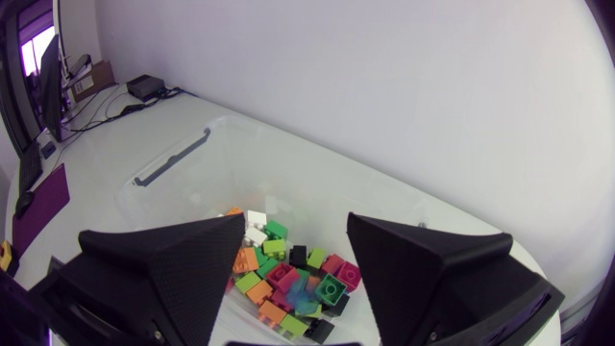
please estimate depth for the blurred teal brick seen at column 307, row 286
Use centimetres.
roughly 25.0 cm
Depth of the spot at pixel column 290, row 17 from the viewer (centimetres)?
roughly 39.9 cm
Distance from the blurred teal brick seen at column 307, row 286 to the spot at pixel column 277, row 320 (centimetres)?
roughly 6.0 cm
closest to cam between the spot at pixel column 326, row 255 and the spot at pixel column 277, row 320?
the spot at pixel column 277, row 320
